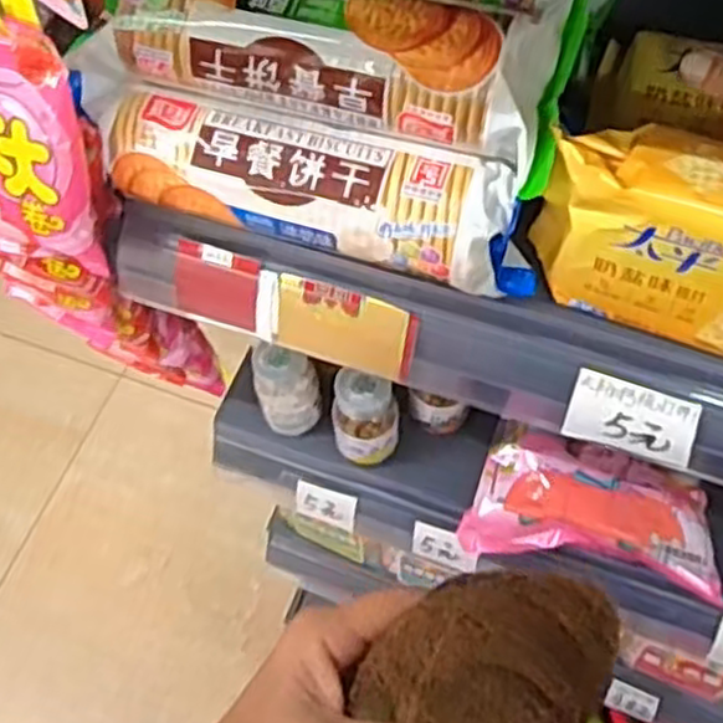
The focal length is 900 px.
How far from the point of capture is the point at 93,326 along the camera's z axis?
0.495 m

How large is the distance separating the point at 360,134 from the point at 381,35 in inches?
1.91

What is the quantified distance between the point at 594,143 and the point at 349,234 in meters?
0.109

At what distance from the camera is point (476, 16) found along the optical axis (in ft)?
1.126

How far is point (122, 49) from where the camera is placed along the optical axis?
372 millimetres

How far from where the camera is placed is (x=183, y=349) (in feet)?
1.881

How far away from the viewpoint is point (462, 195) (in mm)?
365

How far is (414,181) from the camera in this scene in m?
0.369

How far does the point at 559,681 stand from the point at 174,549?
1.010 metres

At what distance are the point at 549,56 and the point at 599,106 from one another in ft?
0.251

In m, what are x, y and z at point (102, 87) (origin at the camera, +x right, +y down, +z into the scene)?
(-0.121, -0.128, 0.403)

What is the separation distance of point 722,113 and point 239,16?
219 millimetres

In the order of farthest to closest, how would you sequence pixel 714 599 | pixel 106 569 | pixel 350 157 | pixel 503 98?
pixel 106 569, pixel 714 599, pixel 350 157, pixel 503 98

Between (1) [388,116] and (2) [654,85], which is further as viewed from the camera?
(2) [654,85]

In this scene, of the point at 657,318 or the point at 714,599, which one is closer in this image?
the point at 657,318

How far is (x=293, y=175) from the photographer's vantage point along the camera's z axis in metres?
0.378

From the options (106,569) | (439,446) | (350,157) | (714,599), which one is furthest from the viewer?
(106,569)

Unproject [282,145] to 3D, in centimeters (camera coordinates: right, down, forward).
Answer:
(-3.4, -9.4, 38.0)

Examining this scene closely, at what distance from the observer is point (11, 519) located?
122.2 centimetres

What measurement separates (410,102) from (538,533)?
31.7 centimetres

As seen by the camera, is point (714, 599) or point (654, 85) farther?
point (714, 599)

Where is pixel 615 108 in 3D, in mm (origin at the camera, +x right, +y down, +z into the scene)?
(120, -120, 414)

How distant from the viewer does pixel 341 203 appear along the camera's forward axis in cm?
37.5
